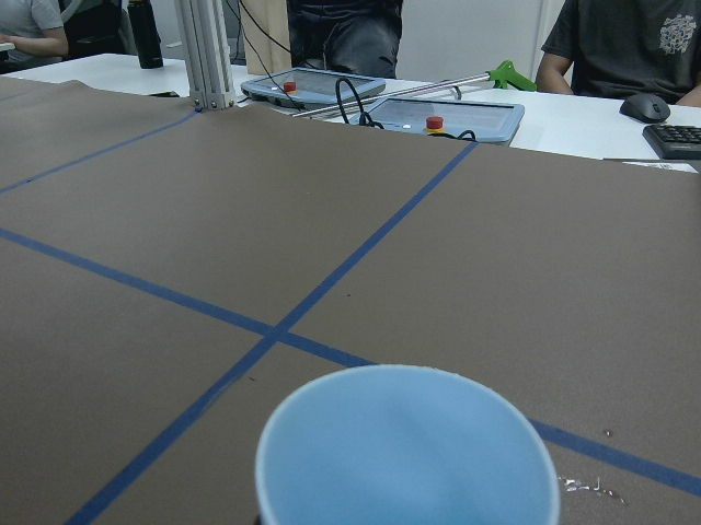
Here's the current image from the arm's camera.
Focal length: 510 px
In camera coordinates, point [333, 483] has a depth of 15 centimetres.
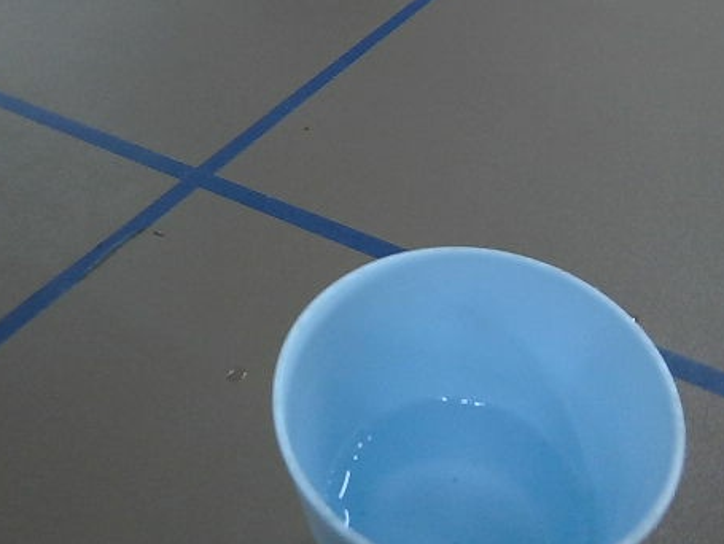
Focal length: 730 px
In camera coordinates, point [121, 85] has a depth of 39 centimetres.
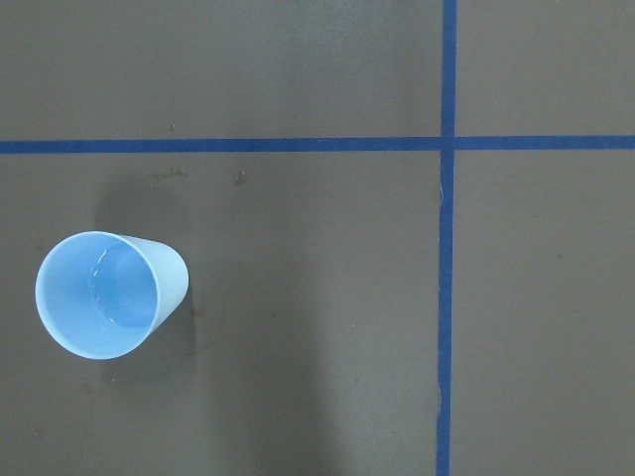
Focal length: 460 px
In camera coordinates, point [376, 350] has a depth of 35 centimetres.
